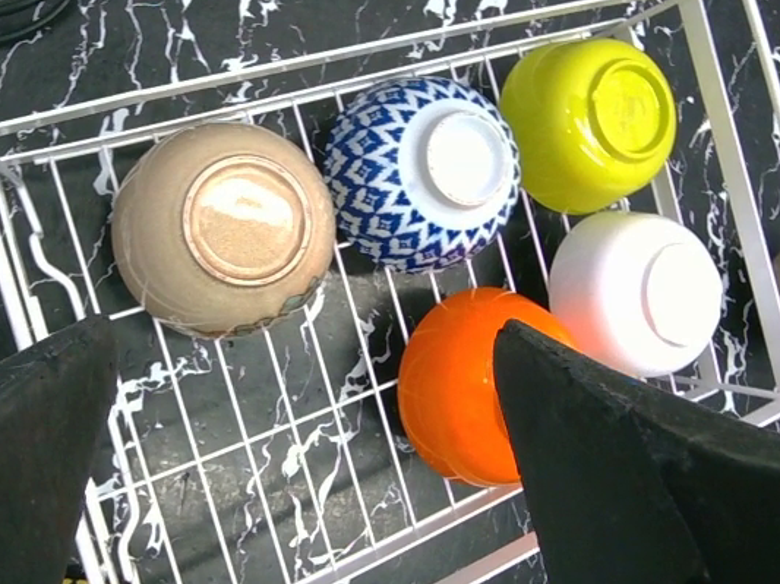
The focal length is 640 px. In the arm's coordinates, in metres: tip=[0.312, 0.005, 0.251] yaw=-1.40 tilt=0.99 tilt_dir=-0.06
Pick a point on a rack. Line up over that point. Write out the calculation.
Rack: at (287, 485)
Where the gripper would land: (204, 312)
Gap right in the image: about 0.069 m
Gap up in the image: about -0.108 m
Image right, in the arm's axes = (cos(yaw), sin(yaw)) = (cos(-1.40), sin(-1.40)) = (0.170, -0.985)
Image up, in the arm's axes = (-sin(yaw), cos(yaw)) = (0.985, 0.170)
Move = gap right * image right + gap up * image up = 0.069 * (0.170, -0.985) + (-0.108) * (0.985, 0.170) = (-0.095, -0.086) m
Target = tip + move = (0.312, 0.005) + (-0.095, -0.086) = (0.217, -0.081) m
Length of the move = sqrt((-0.095)^2 + (-0.086)^2) = 0.128 m
Already lined up (within 0.02 m)? 0.128 >= 0.02, so no
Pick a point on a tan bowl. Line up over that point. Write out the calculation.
Tan bowl: at (223, 207)
Where the gripper would land: (204, 312)
Gap right in the image: about 0.005 m
Gap up in the image: about 0.046 m
Image right, in the arm's axes = (cos(yaw), sin(yaw)) = (cos(-1.40), sin(-1.40)) = (0.170, -0.985)
Image up, in the arm's axes = (-sin(yaw), cos(yaw)) = (0.985, 0.170)
Move = gap right * image right + gap up * image up = 0.005 * (0.170, -0.985) + 0.046 * (0.985, 0.170) = (0.046, 0.003) m
Target = tip + move = (0.312, 0.005) + (0.046, 0.003) = (0.358, 0.008) m
Length of the move = sqrt(0.046^2 + 0.003^2) = 0.046 m
Already lined up (within 0.02 m)? 0.046 >= 0.02, so no
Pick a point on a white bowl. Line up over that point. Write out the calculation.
White bowl: at (632, 272)
Where the gripper would land: (204, 312)
Gap right in the image: about 0.246 m
Gap up in the image: about 0.021 m
Image right, in the arm's axes = (cos(yaw), sin(yaw)) = (cos(-1.40), sin(-1.40)) = (0.170, -0.985)
Image up, in the arm's axes = (-sin(yaw), cos(yaw)) = (0.985, 0.170)
Move = gap right * image right + gap up * image up = 0.246 * (0.170, -0.985) + 0.021 * (0.985, 0.170) = (0.063, -0.239) m
Target = tip + move = (0.312, 0.005) + (0.063, -0.239) = (0.375, -0.234) m
Length of the move = sqrt(0.063^2 + (-0.239)^2) = 0.247 m
Already lined up (within 0.02 m)? 0.247 >= 0.02, so no
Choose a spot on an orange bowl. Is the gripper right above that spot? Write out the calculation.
Orange bowl: at (447, 391)
Where the gripper would land: (204, 312)
Gap right in the image: about 0.130 m
Gap up in the image: about -0.043 m
Image right, in the arm's axes = (cos(yaw), sin(yaw)) = (cos(-1.40), sin(-1.40)) = (0.170, -0.985)
Image up, in the arm's axes = (-sin(yaw), cos(yaw)) = (0.985, 0.170)
Move = gap right * image right + gap up * image up = 0.130 * (0.170, -0.985) + (-0.043) * (0.985, 0.170) = (-0.020, -0.135) m
Target = tip + move = (0.312, 0.005) + (-0.020, -0.135) = (0.292, -0.130) m
Length of the move = sqrt((-0.020)^2 + (-0.135)^2) = 0.136 m
Lined up (within 0.02 m)? 0.136 >= 0.02, so no
